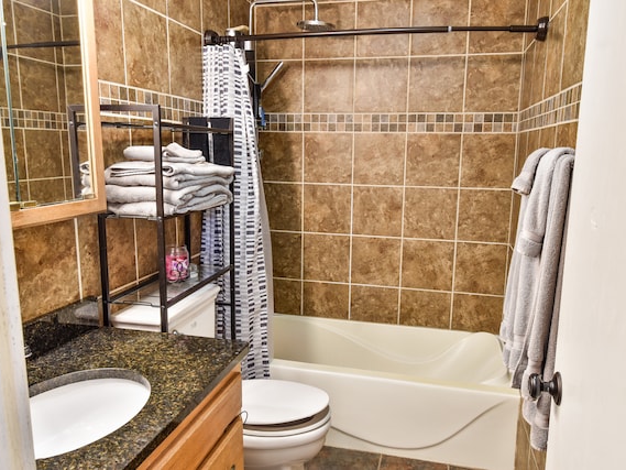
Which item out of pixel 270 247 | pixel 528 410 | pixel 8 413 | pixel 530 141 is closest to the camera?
pixel 8 413

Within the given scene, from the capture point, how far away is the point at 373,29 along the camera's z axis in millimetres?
2393

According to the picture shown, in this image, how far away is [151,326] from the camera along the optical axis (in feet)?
5.42

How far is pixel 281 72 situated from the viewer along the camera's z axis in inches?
110

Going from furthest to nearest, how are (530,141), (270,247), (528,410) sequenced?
(270,247)
(530,141)
(528,410)

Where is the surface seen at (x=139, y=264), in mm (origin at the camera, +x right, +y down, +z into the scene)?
(-668, 114, 1852)

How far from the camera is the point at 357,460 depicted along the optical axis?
7.35 feet

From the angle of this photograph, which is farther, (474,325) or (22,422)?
(474,325)

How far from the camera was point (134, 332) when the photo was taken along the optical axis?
151cm

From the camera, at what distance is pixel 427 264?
2.76 metres

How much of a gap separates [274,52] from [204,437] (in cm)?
226

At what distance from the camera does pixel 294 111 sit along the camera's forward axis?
282 centimetres

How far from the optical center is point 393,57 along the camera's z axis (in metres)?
2.63

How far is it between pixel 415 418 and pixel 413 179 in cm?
127

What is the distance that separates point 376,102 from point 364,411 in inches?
64.2

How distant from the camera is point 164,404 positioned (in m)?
1.08

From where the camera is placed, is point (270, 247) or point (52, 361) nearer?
point (52, 361)

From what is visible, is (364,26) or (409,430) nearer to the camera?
(409,430)

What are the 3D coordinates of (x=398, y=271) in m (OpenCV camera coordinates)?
(0.50, 0.21, 2.82)

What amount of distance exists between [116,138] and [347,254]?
1.55 meters

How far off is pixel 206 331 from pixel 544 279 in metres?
1.34

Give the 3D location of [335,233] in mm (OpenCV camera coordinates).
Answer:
(132, -7, 2878)

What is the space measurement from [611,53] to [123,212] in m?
1.38
